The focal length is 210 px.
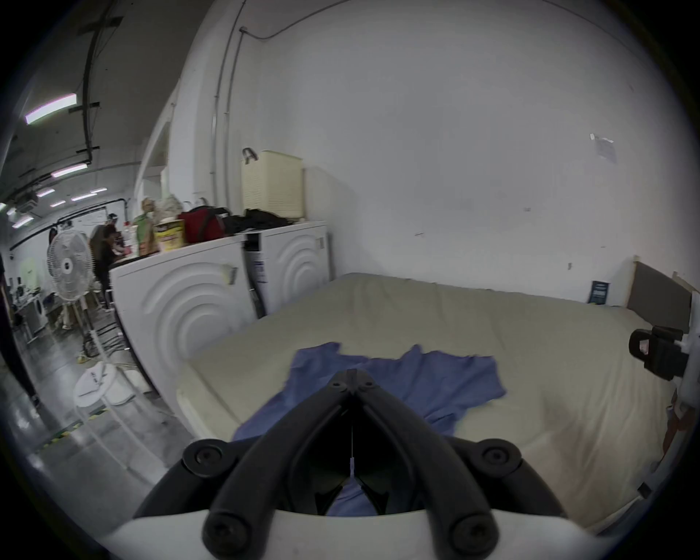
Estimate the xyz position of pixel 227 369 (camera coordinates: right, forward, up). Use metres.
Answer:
(-0.351, 0.493, -0.255)

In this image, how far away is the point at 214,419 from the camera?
331 millimetres

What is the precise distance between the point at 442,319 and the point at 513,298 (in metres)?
0.51

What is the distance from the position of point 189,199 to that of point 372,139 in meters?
1.41

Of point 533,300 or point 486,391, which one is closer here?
point 486,391

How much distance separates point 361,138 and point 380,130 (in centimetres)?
13.5

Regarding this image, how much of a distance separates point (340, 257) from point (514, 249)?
1163mm

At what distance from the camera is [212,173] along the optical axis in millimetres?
1293

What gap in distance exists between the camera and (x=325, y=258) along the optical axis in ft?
4.49

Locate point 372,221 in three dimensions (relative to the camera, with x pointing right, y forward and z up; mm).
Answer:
(143, 1319, 392)

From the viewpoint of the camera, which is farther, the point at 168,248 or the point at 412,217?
the point at 412,217

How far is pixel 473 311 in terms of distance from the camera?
0.76m

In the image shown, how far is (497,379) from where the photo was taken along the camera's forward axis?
0.40 metres

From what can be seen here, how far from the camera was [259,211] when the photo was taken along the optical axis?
109.1 cm

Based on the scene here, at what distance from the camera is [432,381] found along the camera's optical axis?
441 millimetres

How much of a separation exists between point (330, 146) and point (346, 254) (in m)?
0.81

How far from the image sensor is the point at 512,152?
2.520 feet

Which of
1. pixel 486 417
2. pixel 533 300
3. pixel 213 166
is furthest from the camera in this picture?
pixel 213 166

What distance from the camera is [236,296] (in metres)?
0.79

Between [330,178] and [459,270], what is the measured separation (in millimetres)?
1059

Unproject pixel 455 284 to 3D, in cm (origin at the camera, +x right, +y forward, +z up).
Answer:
(63.9, 116.1, -2.3)

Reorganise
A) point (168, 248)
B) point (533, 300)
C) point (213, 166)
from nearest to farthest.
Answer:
point (168, 248) → point (533, 300) → point (213, 166)

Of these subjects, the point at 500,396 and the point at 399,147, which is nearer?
the point at 500,396
